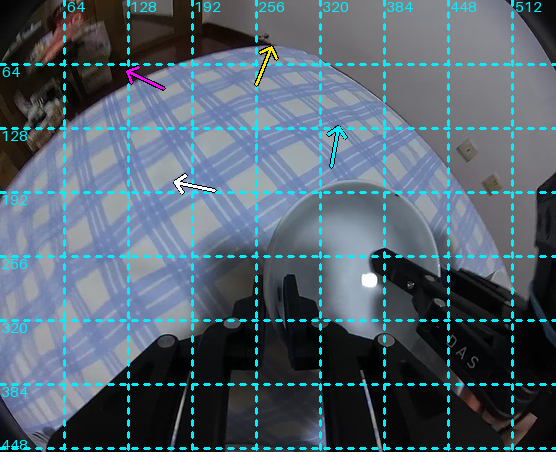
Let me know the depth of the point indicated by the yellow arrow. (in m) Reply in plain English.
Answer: From the viewpoint of this photo, the point indicated by the yellow arrow is 0.296 m away.
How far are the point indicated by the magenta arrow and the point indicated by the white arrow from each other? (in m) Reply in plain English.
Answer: The point indicated by the white arrow lies at a distance from the point indicated by the magenta arrow of about 1.583 m.
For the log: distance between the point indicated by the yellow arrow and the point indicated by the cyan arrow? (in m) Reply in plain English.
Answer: The 3D distance between the point indicated by the yellow arrow and the point indicated by the cyan arrow comes to 0.253 m.
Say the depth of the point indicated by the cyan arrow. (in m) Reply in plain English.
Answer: The point indicated by the cyan arrow appears at a camera distance of 0.210 m.
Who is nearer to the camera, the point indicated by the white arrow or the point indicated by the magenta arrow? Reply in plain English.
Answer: Between the point indicated by the white arrow and the point indicated by the magenta arrow, the lens is nearest to the point indicated by the white arrow.
